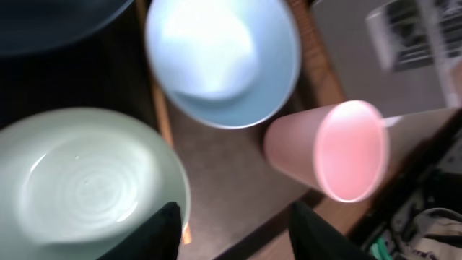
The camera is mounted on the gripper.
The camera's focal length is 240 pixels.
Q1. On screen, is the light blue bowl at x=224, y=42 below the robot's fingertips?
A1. no

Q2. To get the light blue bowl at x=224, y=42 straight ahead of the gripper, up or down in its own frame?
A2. up

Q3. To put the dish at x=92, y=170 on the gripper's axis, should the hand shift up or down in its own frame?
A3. down

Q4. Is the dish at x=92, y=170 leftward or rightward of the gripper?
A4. left

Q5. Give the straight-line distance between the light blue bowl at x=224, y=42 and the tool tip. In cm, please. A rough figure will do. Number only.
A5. 16

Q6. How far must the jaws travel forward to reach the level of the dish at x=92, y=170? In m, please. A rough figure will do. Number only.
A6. 0.07

